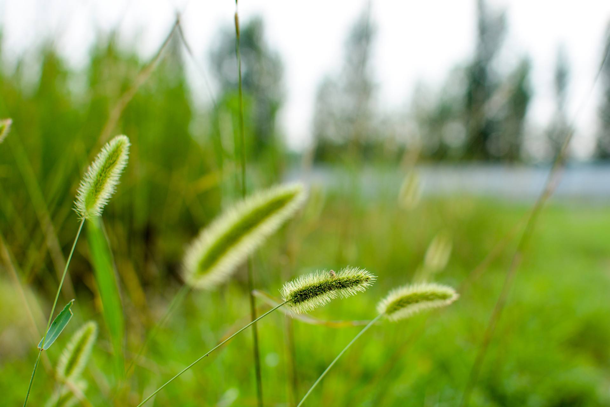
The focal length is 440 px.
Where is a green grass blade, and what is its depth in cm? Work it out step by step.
Location: (107, 287)
Endpoints: (94, 218), (122, 375)
Size in pixels = sqrt((122 - 94)^2 + (375 - 218)^2) = 159 px
Physical size: about 8.4 cm
Depth = focal length * physical size / size in pixels = 440 * 8.4 / 159 = 23.2 cm
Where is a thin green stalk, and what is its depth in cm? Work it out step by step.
Location: (160, 324)
Endpoints: (125, 376), (187, 286)
Size in pixels = sqrt((187 - 125)^2 + (376 - 286)^2) = 109 px
Physical size: about 5.4 cm
Depth = focal length * physical size / size in pixels = 440 * 5.4 / 109 = 21.8 cm
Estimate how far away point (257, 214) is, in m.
0.201
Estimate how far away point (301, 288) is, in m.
0.153
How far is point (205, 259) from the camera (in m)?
0.214
